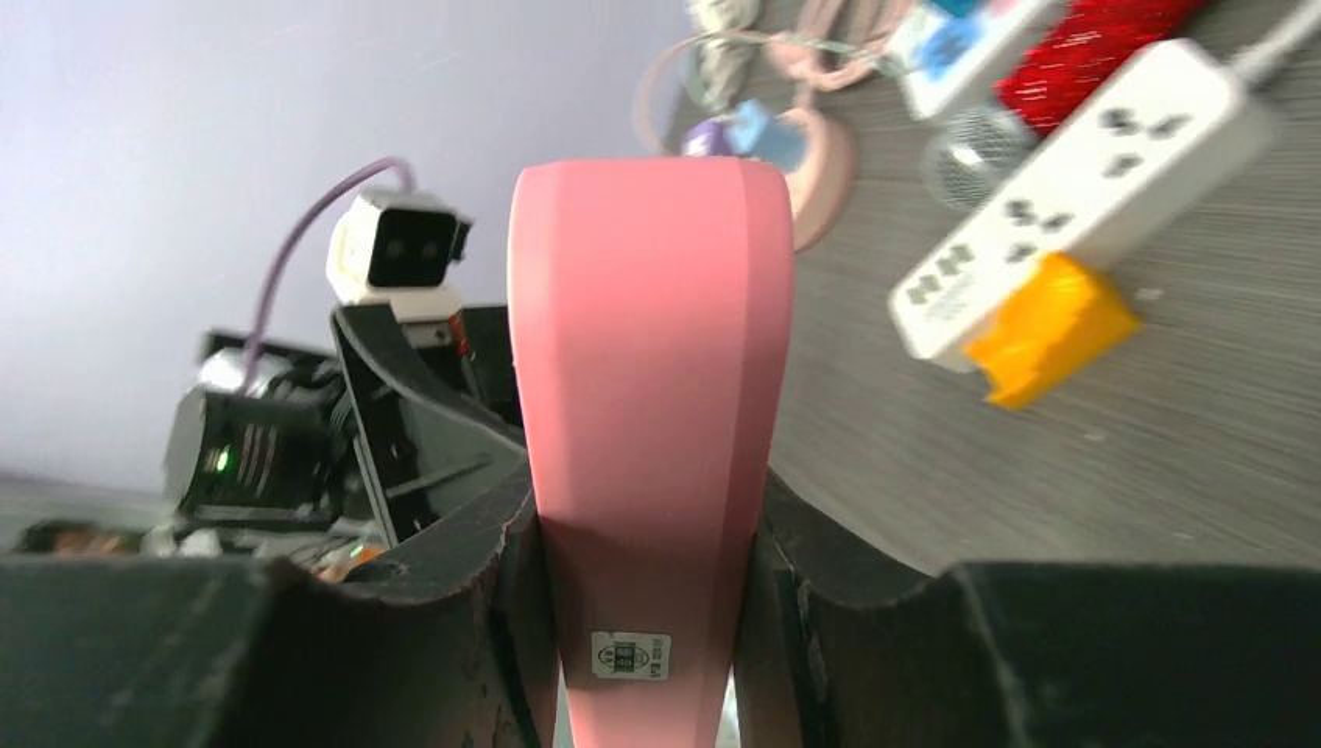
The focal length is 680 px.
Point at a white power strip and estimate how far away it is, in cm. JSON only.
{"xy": [1172, 128], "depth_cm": 25.0}
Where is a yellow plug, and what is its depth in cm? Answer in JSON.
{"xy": [1066, 318], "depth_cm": 27.3}
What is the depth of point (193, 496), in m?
0.285
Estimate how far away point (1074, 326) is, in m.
0.273
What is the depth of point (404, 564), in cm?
7.7
